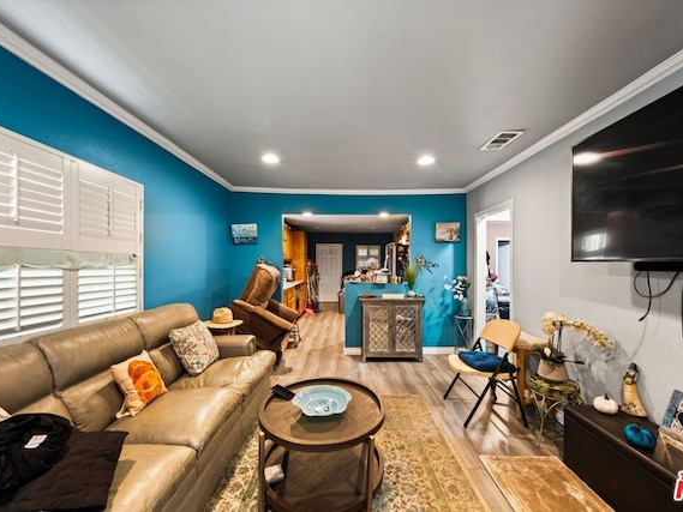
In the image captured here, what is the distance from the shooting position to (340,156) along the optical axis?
9.88 ft

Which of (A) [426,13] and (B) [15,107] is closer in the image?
(A) [426,13]

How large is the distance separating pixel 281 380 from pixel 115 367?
72.2 inches

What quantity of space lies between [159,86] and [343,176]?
2240 millimetres

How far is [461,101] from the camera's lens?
195 cm

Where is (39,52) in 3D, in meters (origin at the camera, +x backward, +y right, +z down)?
(-1.60, -1.71, -1.16)

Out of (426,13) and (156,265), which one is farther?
(156,265)

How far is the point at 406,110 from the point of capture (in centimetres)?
208

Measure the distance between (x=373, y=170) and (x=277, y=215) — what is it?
179 cm

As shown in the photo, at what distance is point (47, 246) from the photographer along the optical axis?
171 cm

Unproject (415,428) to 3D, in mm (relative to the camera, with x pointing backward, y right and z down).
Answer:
(-2312, 640, 1469)

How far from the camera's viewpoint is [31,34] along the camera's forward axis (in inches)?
58.4

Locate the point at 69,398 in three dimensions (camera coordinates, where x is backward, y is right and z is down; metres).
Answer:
(-1.50, -1.45, 0.76)

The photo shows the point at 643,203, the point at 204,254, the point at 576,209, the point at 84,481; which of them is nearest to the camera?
the point at 84,481

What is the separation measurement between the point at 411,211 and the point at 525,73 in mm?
2810

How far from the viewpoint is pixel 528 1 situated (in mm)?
1196

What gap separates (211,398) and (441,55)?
2532 millimetres

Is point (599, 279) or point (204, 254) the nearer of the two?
point (599, 279)

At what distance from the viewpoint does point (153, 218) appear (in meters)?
2.65

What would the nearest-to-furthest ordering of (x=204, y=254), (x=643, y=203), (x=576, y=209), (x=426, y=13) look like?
(x=426, y=13) → (x=643, y=203) → (x=576, y=209) → (x=204, y=254)

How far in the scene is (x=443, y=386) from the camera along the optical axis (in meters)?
3.14

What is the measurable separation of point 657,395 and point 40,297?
3.80 m

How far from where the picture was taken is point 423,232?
440cm
